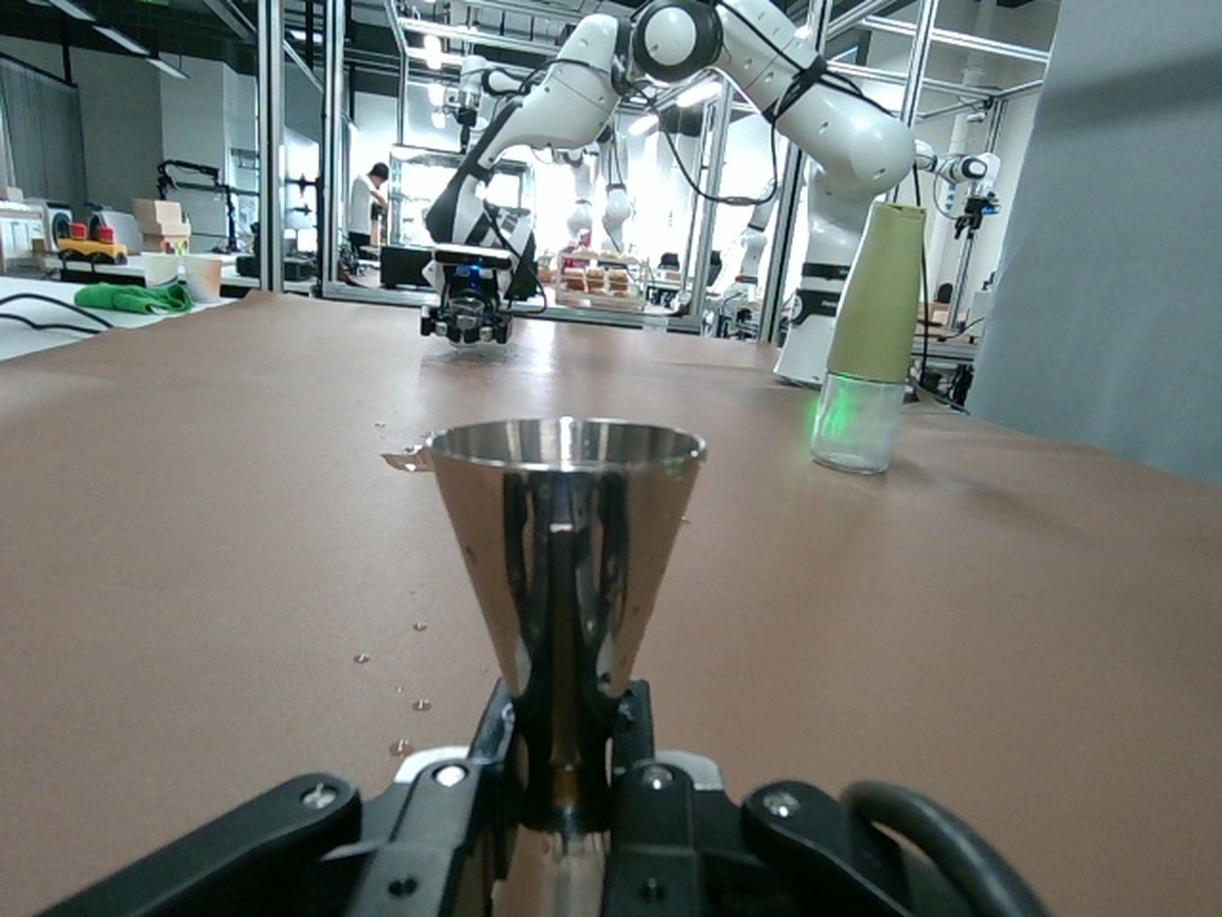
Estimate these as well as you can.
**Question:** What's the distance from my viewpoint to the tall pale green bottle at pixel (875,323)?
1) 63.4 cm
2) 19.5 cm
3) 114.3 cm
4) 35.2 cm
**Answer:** 1

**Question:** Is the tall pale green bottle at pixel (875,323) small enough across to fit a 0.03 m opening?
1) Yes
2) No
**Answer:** 2

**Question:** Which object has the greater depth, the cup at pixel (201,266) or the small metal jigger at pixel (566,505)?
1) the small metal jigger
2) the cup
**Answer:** 2

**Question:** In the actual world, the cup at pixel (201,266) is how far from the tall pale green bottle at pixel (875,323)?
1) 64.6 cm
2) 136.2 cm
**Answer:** 2

